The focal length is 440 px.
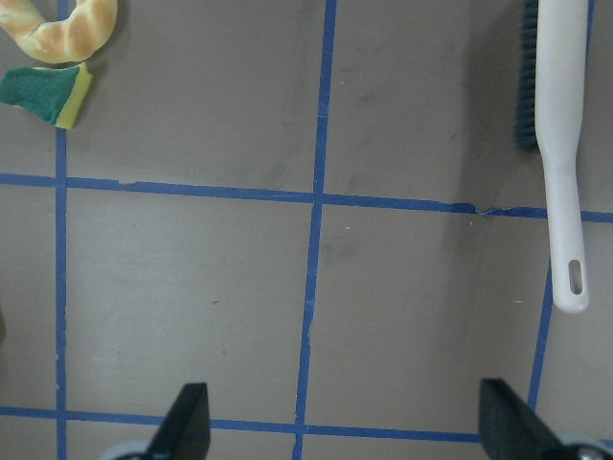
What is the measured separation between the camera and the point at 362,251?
0.44m

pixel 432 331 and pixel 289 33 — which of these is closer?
pixel 289 33

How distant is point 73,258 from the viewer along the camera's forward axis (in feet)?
1.42

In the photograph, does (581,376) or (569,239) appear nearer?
(569,239)

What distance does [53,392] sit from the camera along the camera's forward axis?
452mm

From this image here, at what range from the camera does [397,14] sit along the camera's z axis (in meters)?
0.40

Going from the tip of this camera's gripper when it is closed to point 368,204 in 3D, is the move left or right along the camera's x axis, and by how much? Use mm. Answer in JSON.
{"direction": "right", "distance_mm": 44}

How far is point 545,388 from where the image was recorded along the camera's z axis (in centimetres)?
45.9

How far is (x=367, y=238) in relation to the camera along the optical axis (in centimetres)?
43.4

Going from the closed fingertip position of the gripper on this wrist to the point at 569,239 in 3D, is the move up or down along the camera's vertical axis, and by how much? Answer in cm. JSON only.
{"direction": "up", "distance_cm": 5.0}

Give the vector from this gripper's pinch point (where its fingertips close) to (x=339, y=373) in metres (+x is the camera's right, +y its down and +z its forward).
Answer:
(0.017, 0.090, 0.294)

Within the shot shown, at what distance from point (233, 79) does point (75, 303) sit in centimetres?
26.9

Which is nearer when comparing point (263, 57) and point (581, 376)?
point (263, 57)

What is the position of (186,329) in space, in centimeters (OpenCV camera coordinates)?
(-12.6, 10.3, 44.4)

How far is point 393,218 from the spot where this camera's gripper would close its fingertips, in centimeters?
28.9

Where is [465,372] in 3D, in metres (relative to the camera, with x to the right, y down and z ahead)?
(0.157, 0.149, 0.455)

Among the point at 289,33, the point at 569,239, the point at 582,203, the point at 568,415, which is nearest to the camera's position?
the point at 569,239

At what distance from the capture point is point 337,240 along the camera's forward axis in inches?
17.08

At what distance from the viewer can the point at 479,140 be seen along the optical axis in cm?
42.2

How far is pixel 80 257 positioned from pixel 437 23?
0.41m

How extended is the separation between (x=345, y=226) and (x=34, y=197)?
0.30 meters

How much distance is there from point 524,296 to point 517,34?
0.25 meters

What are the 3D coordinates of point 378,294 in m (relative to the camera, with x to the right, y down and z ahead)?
(0.067, 0.068, 0.442)

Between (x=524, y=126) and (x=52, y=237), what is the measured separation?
46.6 centimetres

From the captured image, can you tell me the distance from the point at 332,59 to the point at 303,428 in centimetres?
37.0

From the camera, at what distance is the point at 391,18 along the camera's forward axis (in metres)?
0.41

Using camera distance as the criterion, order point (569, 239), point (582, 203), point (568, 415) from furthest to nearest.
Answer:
point (568, 415) > point (582, 203) > point (569, 239)
